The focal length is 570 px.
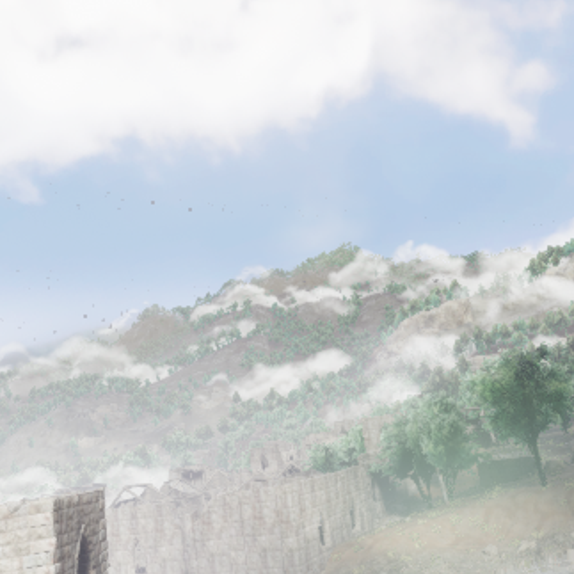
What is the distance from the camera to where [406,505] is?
66042 mm

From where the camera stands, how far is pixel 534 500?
46239 mm

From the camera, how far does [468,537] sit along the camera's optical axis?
4610 cm

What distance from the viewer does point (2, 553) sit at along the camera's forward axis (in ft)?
66.0

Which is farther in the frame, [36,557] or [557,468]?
[557,468]

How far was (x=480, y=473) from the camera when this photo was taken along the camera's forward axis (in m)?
60.5

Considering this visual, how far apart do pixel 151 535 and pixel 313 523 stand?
1454 cm

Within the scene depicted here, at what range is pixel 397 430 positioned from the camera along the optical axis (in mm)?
59621

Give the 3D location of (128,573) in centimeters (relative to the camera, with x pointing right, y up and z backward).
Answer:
(-1344, -2552, -5176)

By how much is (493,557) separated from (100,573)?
31.2 metres

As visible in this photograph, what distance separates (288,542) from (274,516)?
7.86 feet

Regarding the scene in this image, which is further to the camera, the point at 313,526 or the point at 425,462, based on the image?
the point at 425,462

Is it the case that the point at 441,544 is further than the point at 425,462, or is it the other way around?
the point at 425,462

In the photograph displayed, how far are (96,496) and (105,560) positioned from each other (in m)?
2.75

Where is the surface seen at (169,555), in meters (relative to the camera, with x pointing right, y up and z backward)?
(-9.62, -23.37, -50.09)

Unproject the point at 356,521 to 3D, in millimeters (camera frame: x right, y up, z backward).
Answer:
(7339, -23830, -56136)

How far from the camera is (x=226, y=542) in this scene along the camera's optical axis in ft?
156

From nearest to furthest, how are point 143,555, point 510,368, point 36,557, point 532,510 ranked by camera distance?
point 36,557 < point 532,510 < point 510,368 < point 143,555

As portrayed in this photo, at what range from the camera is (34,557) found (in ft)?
65.6

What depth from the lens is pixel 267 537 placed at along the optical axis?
151ft

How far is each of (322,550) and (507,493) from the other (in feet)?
56.4

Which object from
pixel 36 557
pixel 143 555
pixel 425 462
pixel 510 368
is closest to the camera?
pixel 36 557

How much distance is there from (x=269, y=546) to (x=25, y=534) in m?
29.4
